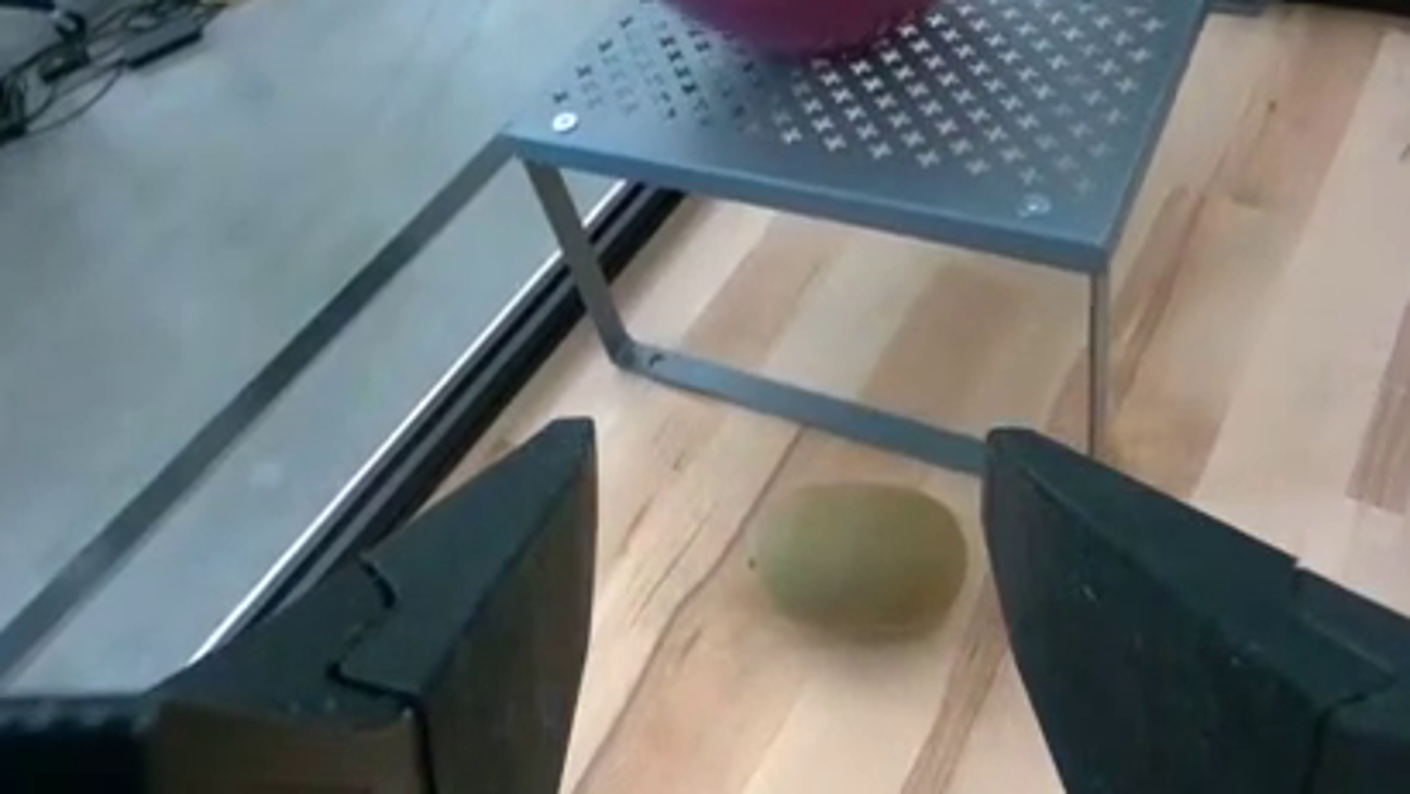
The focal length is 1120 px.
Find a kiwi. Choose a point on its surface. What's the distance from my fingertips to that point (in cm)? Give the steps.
Where the fingertips would meet: pixel (794, 469), depth ≈ 11.0 cm
Kiwi: pixel (861, 558), depth ≈ 36.2 cm
Forward = object depth - fingertip depth = 36.2 - 11.0 = 25.2 cm
Right of the fingertips ≈ 4.5 cm
Down from the fingertips ≈ 7.3 cm
Total distance = √(forward² + right² + down²) = √(25.2² + 4.5² + 7.3²) = 26.6 cm
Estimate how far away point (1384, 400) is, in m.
0.403
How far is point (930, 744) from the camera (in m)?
0.359
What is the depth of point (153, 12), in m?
2.846
